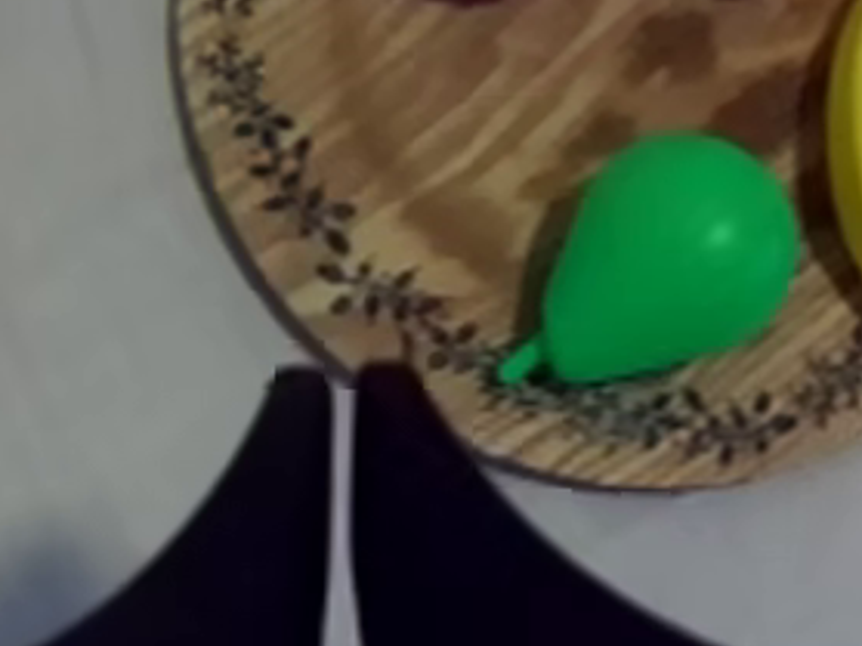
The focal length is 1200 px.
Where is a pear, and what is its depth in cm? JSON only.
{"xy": [681, 248], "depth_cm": 33.5}
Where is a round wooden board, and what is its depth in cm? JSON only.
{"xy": [406, 115], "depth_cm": 40.8}
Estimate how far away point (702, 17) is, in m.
0.421
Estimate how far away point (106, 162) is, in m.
0.404
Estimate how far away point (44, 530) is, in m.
0.368
